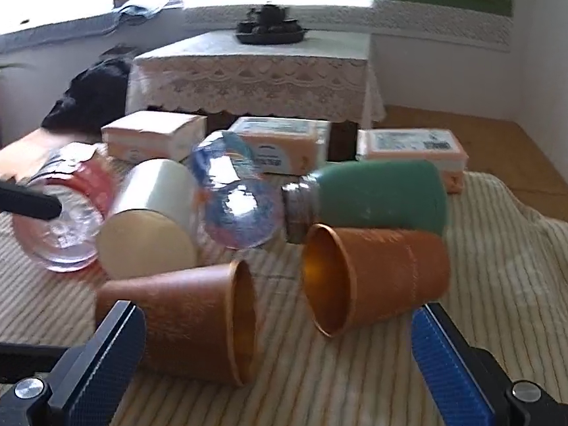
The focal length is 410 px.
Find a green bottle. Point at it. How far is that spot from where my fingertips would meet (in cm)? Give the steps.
Where the fingertips would meet: pixel (280, 308), depth ≈ 12.9 cm
Green bottle: pixel (374, 194), depth ≈ 29.4 cm
Ahead = object depth - fingertip depth = 29.4 - 12.9 = 16.5 cm
Right of the fingertips ≈ 7.0 cm
Down from the fingertips ≈ -3.8 cm
Straight-line distance = sqrt(ahead^2 + right^2 + down^2) = sqrt(16.5^2 + 7.0^2 + (-3.8)^2) = 18.3 cm
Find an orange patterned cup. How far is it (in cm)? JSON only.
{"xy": [189, 320], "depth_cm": 19.4}
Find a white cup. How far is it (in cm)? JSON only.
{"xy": [150, 220], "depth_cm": 26.2}
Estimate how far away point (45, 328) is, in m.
0.25
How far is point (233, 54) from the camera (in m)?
1.09
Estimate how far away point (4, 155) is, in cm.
131.0
